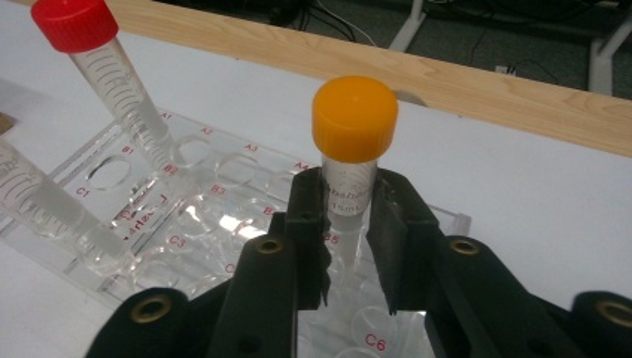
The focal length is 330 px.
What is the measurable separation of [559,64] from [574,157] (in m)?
1.386

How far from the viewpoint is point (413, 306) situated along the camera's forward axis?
7.9 centimetres

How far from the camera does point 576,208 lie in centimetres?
19.5

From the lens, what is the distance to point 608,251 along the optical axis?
178mm

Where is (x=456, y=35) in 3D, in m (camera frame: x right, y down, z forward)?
(0.629, -0.638, 1.433)

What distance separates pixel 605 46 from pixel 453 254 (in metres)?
1.629

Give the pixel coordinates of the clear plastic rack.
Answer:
[185, 224]

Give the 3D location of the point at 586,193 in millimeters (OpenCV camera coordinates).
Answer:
(169, 9, 201)

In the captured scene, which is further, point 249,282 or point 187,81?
point 187,81

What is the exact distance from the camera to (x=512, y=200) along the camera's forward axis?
0.200 m

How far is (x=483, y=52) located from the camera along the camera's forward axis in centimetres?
134.2

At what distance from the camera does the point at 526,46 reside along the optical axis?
135.2 centimetres

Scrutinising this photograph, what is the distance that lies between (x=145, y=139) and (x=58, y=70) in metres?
0.245

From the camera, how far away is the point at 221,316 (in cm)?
5.2

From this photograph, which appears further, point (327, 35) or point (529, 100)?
point (327, 35)

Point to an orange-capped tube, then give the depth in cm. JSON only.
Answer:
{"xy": [352, 140], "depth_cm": 6.5}

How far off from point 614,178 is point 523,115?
8.4 centimetres

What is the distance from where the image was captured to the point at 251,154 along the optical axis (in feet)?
0.741
